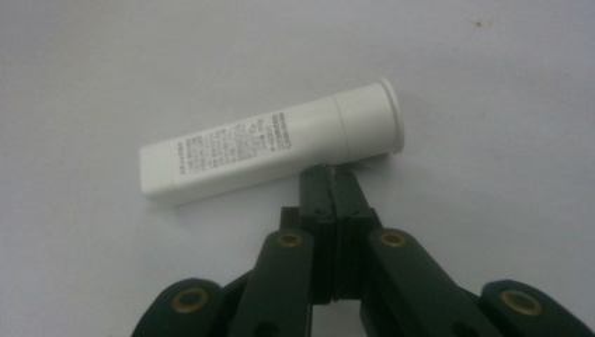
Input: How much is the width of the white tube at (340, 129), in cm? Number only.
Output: 2.2
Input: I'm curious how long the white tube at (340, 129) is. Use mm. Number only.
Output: 90
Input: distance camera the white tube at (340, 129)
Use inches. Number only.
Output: 4.0
